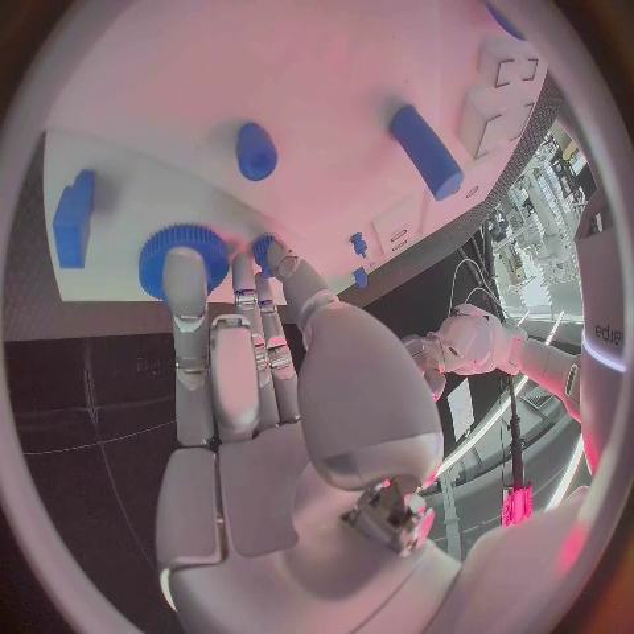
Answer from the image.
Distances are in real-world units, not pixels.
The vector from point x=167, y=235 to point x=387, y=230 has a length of 20cm.
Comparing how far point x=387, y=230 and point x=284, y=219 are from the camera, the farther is point x=387, y=230.
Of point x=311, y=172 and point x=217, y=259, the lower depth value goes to point x=311, y=172.
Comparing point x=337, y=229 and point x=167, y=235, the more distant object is point x=337, y=229.
